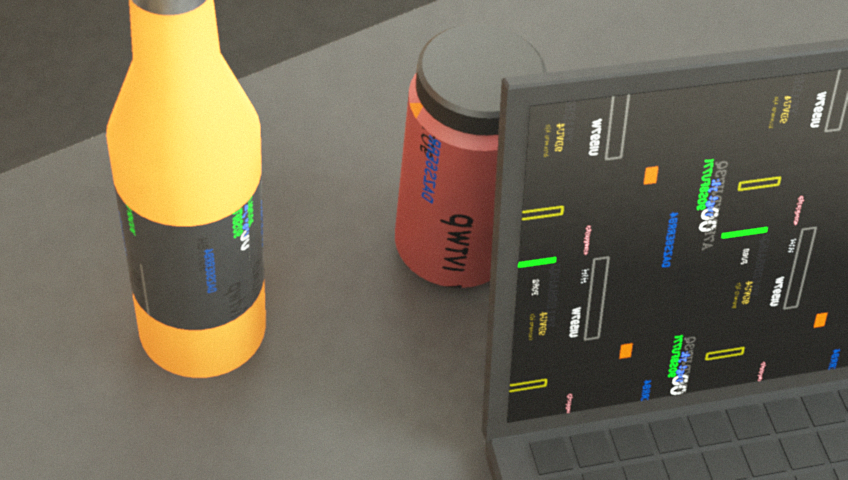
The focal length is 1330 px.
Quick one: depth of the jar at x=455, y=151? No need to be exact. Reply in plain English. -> The photo places the jar at x=455, y=151 at a depth of 58 cm.
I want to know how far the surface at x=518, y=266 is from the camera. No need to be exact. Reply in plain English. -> From where the picture was taken, the surface at x=518, y=266 is about 54 cm away.
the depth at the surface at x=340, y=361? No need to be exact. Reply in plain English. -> In this image, the depth of the surface at x=340, y=361 is roughly 63 cm.
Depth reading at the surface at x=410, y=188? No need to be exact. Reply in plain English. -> The camera sees the surface at x=410, y=188 at a depth of 62 cm.
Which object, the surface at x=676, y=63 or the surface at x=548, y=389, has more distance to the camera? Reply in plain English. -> Of the surface at x=676, y=63 and the surface at x=548, y=389, the more remote from the camera is the surface at x=548, y=389.
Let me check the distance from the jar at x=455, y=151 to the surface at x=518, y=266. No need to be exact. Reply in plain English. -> distance from the jar at x=455, y=151 to the surface at x=518, y=266 is roughly 7 cm
